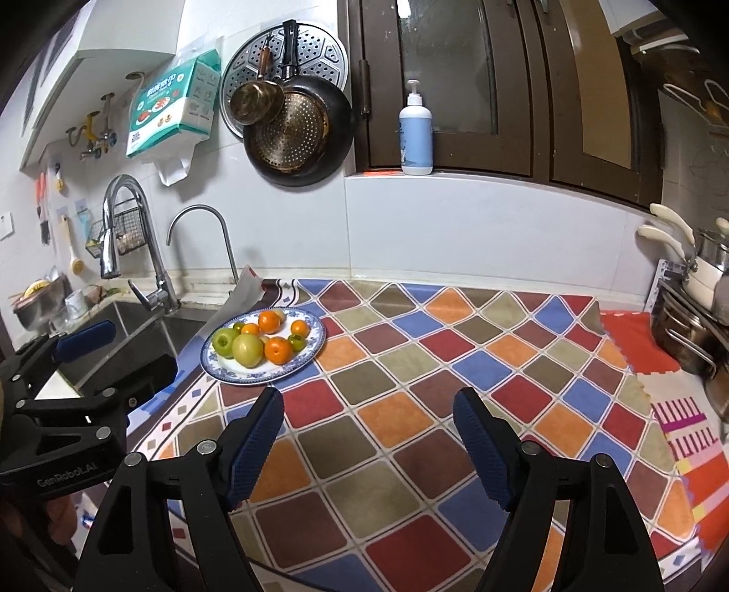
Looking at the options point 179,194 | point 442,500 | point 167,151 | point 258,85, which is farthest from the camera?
point 179,194

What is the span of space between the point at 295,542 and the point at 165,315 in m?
0.68

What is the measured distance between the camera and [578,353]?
1.265 ft

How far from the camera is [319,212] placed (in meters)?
0.53

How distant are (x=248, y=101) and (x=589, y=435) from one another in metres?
0.71

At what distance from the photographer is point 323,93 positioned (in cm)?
37.1

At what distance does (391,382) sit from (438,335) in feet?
0.45

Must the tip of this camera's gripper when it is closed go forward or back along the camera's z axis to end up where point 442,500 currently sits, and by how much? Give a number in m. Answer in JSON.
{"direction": "forward", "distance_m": 0.092}

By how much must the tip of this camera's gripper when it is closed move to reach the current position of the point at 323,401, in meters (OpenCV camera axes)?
(-0.059, 0.077, 0.217)

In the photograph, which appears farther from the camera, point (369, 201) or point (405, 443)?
point (369, 201)

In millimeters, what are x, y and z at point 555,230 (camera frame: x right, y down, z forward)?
(362, -160, 441)

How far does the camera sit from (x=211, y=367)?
1.272 feet

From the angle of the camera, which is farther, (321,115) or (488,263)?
(488,263)

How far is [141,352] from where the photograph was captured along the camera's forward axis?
484mm

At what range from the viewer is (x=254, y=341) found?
0.40m

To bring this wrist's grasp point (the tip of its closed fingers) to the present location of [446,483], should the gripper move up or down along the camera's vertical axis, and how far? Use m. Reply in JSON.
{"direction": "down", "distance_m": 0.135}

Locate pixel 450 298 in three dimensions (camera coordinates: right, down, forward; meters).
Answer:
(0.157, -0.029, 0.519)

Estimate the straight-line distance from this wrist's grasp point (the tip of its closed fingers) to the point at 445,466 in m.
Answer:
0.19

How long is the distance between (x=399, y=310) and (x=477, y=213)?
0.24 m

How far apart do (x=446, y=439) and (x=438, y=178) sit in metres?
0.42

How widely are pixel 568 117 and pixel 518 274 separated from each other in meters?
0.38

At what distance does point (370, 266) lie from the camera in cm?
56.8

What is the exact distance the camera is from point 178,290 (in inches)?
27.29

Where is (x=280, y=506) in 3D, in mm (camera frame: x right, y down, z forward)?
(-86, 189, 218)

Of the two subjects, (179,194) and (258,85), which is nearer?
(258,85)

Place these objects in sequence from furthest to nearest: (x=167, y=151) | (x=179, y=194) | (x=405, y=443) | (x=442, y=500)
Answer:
1. (x=179, y=194)
2. (x=167, y=151)
3. (x=405, y=443)
4. (x=442, y=500)

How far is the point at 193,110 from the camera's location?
370 millimetres
